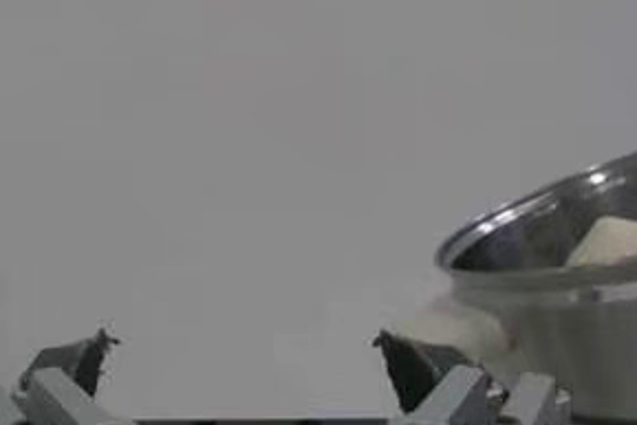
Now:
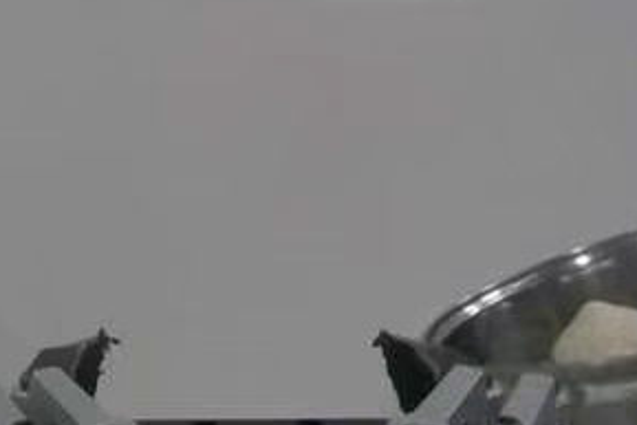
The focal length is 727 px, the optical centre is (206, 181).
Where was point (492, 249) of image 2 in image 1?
[500, 179]
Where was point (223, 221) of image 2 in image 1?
[229, 154]
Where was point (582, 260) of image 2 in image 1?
[597, 178]
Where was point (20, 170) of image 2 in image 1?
[23, 106]
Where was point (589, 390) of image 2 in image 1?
[604, 290]
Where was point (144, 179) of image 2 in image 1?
[148, 113]
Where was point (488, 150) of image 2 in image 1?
[496, 79]
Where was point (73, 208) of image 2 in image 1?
[77, 143]
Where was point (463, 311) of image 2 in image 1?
[477, 229]
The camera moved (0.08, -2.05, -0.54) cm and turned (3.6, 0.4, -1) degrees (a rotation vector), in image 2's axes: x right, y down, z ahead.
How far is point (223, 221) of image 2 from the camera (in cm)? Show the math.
Same point in image 1: (229, 154)
Lens distortion: small
Without the rotation = (229, 154) rotated by (-3.6, -0.4, 1) degrees = (224, 200)
Disparity in y = 200 - 221 = -21 px
Pixels from centre = 200 - 181 = 19 px
Depth = (focal length * move down - pixels from centre * move ahead) / disparity = (727 * (-2.05) - 19 * (-0.54)) / (-21) = (-1490.35 - (-10.26)) / (-21) = -1480.09 / (-21) = 70.5 cm
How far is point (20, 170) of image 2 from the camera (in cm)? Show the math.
Same point in image 1: (23, 106)
Lens distortion: small
Without the rotation = (23, 106) rotated by (-3.6, -0.4, 1) degrees = (19, 149)
Disparity in y = 149 - 170 = -21 px
Pixels from centre = 149 - 181 = -32 px
Depth = (focal length * move down - pixels from centre * move ahead) / disparity = (727 * (-2.05) - (-32) * (-0.54)) / (-21) = (-1490.35 - 17.28) / (-21) = -1507.63 / (-21) = 71.8 cm
